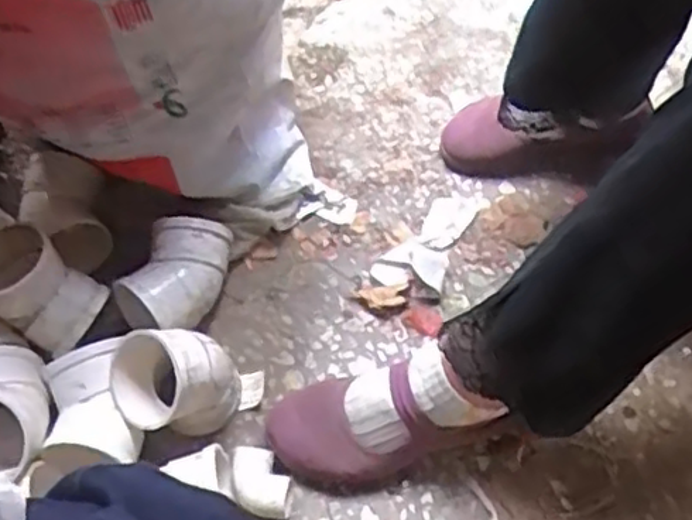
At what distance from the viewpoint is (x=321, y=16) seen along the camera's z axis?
3.464ft

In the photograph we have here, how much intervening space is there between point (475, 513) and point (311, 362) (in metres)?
0.204

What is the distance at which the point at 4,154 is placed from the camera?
2.930 ft

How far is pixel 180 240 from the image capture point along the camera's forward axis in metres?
0.777

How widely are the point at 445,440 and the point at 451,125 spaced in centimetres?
38.4

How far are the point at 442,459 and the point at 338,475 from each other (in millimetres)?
97

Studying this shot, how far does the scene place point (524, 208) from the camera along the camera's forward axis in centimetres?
89.1

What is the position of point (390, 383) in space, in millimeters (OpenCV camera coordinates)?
(37, 103, 686)

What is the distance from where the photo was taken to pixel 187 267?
2.517 feet

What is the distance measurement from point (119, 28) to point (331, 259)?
1.117ft

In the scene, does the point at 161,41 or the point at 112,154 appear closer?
the point at 161,41

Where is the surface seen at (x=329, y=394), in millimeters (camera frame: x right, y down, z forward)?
(-15, 118, 719)

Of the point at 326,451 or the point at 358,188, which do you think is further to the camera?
the point at 358,188

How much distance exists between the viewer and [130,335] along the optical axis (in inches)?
27.17

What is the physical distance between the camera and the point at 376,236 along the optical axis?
87.2cm

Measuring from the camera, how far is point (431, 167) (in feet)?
3.025

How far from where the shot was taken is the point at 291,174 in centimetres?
87.2

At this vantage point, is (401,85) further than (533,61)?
Yes

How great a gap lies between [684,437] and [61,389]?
55.9 cm

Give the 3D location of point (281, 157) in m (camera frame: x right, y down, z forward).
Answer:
(-0.071, -0.112, 0.877)

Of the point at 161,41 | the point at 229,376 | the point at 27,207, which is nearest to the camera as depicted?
the point at 161,41

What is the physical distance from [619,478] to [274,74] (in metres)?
0.516

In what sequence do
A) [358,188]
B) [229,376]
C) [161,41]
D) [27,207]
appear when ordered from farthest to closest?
[358,188] > [27,207] > [229,376] > [161,41]
